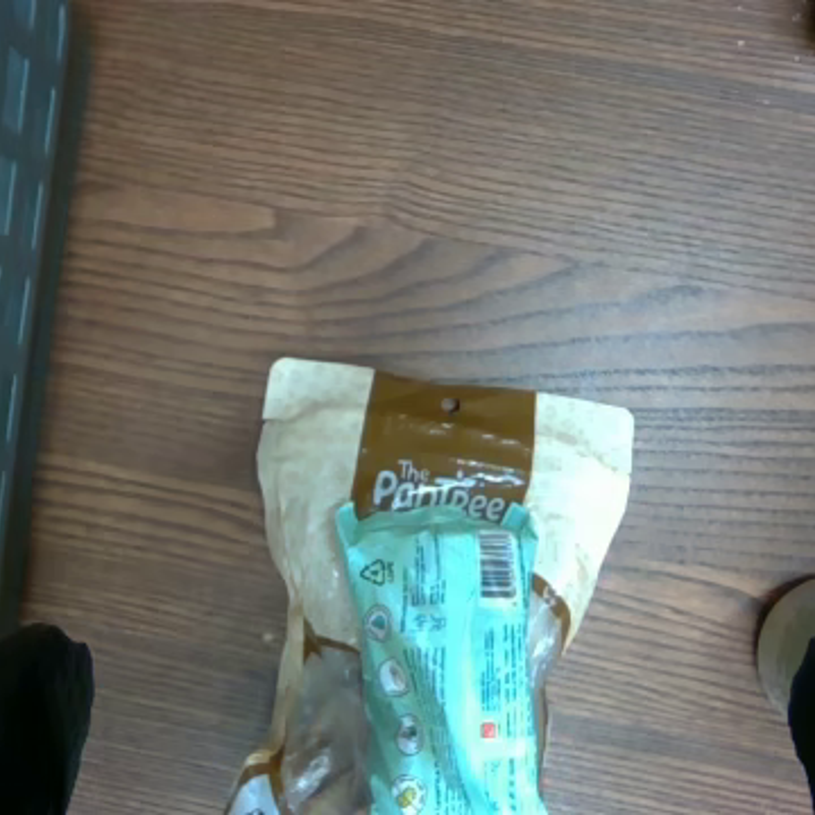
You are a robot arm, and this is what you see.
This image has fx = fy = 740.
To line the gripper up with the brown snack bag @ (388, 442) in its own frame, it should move 0.7 inches left and 2.7 inches down.
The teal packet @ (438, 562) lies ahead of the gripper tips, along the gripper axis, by 5.7 inches.
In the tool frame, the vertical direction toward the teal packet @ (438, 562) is down.
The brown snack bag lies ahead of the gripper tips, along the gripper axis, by 7.3 inches.
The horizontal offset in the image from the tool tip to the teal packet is 0.1 inches right.
